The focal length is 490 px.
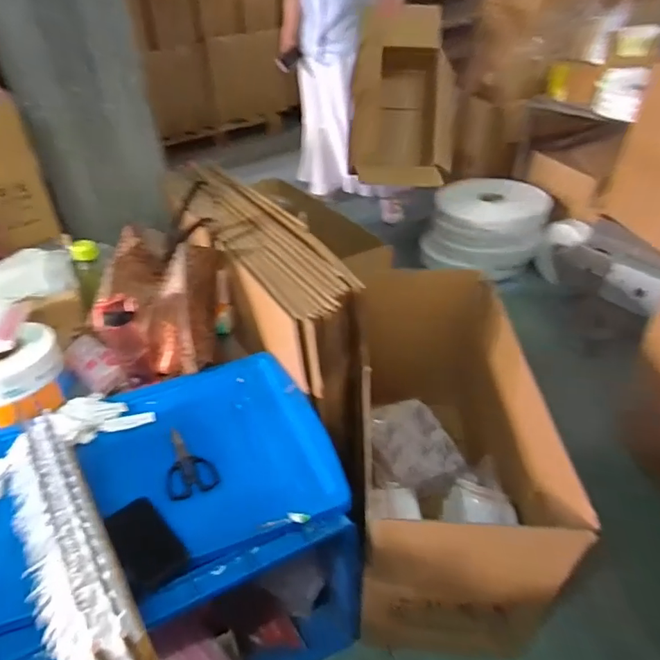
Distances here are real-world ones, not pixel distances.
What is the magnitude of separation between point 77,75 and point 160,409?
118.1 centimetres

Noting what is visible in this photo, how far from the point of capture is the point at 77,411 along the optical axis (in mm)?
920

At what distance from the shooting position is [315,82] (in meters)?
2.568

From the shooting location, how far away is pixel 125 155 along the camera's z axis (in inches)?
65.59

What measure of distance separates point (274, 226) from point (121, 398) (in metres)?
0.540

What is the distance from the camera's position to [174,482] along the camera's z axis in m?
0.806

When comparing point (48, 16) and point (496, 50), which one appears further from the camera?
point (496, 50)

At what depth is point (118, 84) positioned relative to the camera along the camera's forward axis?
1.572m

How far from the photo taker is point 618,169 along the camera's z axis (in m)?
1.576

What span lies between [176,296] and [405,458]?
68.5 centimetres

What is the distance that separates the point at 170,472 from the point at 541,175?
214.9 centimetres

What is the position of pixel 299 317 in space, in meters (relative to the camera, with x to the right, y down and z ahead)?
(-0.057, -0.018, 0.869)

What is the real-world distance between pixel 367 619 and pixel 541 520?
1.222 ft

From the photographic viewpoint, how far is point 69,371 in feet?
3.355

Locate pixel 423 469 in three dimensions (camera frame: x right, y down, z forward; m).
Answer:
(0.225, 0.345, 1.214)

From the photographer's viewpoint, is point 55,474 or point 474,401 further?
point 474,401

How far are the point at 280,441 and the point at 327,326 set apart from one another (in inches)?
8.69

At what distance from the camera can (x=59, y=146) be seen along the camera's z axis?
1.583 metres

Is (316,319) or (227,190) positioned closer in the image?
(316,319)

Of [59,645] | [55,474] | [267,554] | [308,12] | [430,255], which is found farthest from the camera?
[308,12]

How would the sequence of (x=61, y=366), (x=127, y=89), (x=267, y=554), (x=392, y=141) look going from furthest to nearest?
(x=392, y=141) → (x=127, y=89) → (x=61, y=366) → (x=267, y=554)

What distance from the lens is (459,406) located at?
152.1 cm

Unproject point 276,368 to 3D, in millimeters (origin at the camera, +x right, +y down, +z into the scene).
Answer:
(-117, 85, 1048)
